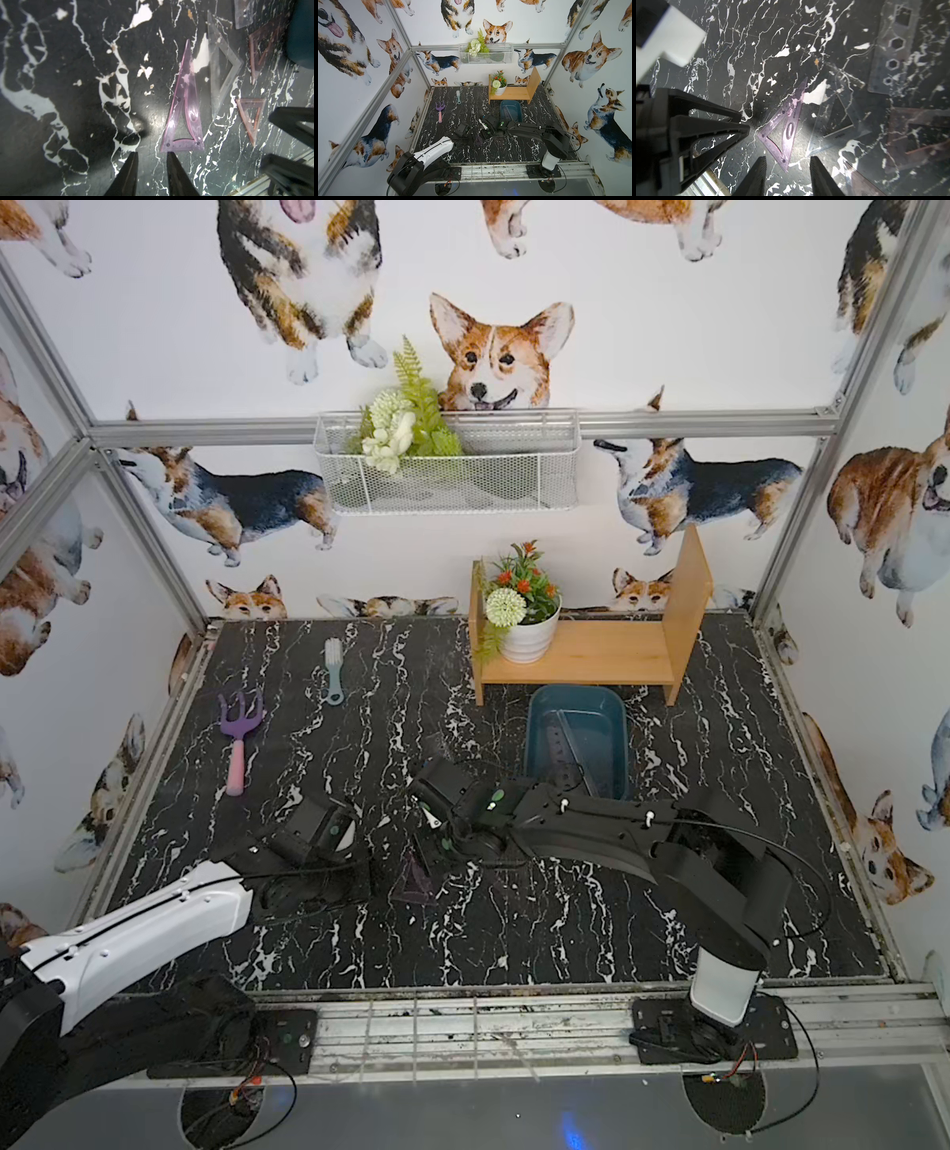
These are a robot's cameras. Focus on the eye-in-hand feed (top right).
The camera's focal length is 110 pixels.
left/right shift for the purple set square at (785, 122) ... left: 0.2 inches
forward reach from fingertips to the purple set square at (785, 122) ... 2.7 inches
